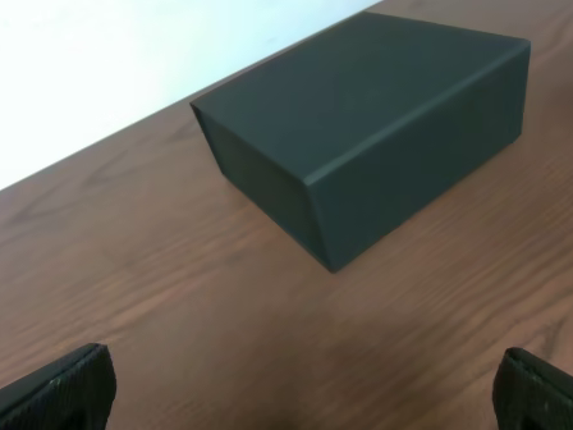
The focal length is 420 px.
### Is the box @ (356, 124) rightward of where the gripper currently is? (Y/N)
Y

